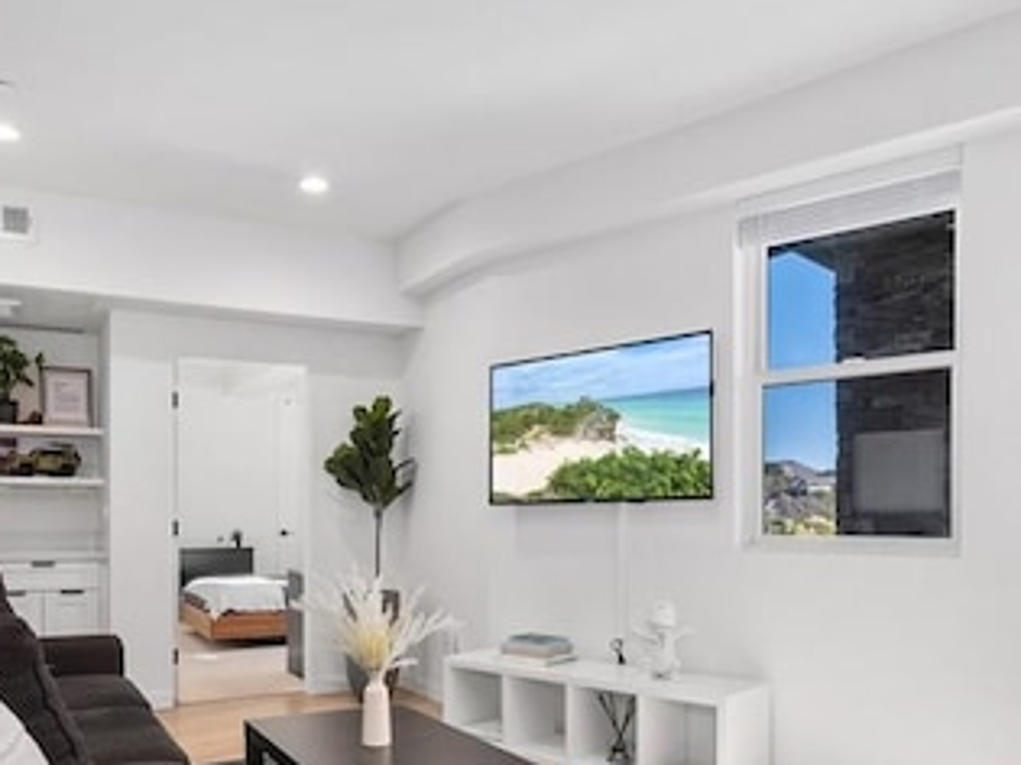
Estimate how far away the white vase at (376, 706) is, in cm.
260.0
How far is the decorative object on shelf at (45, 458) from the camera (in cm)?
534.4
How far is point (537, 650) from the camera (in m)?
4.293
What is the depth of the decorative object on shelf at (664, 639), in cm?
380.9
